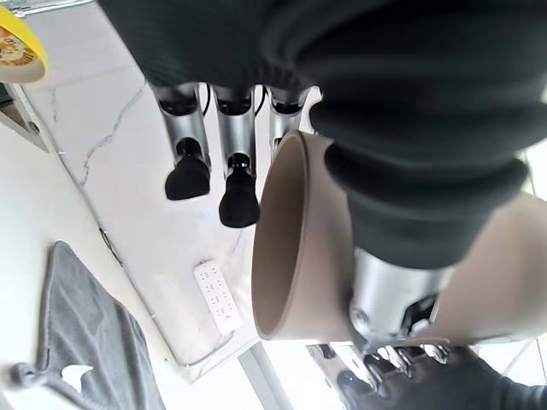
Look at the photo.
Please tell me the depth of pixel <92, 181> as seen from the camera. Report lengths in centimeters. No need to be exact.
64 cm.
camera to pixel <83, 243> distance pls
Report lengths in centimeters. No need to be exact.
47 cm.
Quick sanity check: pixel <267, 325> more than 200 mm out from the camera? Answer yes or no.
No.
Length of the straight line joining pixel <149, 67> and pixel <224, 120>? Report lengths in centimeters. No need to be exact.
4 cm.
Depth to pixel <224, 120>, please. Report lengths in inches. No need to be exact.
5 in.
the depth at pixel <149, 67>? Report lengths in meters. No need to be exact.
0.08 m.
